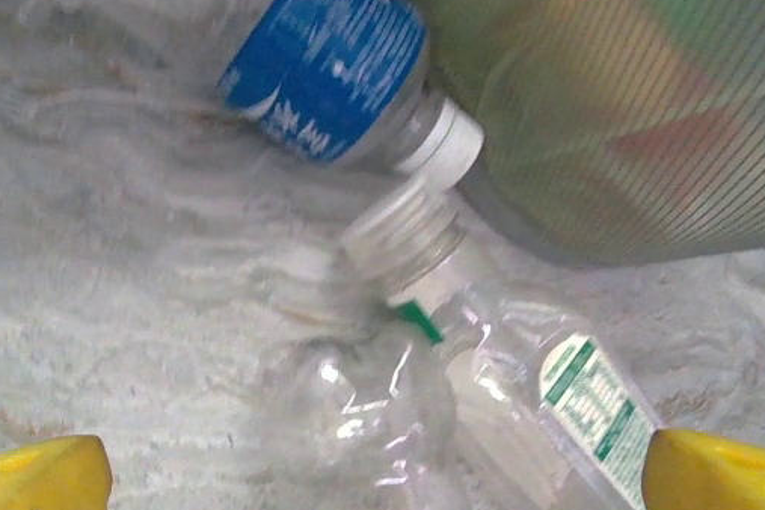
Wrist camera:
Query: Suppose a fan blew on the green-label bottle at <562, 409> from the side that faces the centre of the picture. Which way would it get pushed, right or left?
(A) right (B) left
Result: A
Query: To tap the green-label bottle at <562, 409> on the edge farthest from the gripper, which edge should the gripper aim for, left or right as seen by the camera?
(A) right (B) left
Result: A
